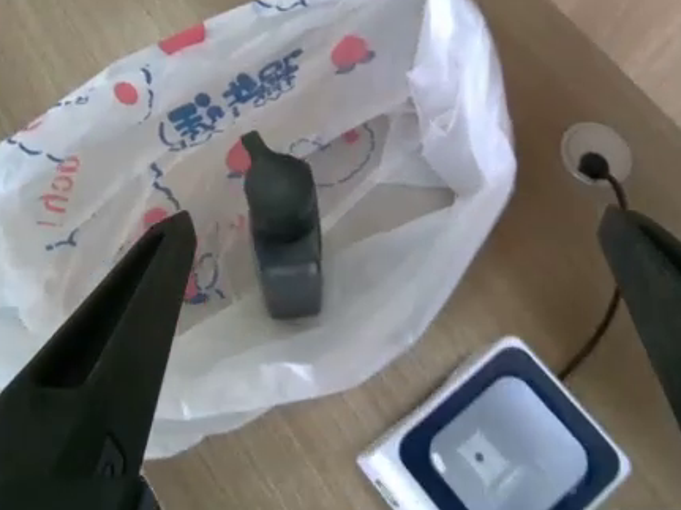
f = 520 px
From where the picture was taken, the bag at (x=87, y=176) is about 296 millimeters away.
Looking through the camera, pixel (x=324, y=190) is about 378 millimeters away.
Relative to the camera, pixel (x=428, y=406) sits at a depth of 279 millimeters.
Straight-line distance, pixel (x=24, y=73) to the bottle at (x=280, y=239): 293 millimeters.
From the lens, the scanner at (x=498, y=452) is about 269 millimeters away.
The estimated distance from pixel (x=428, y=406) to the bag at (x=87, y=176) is 231 millimeters.
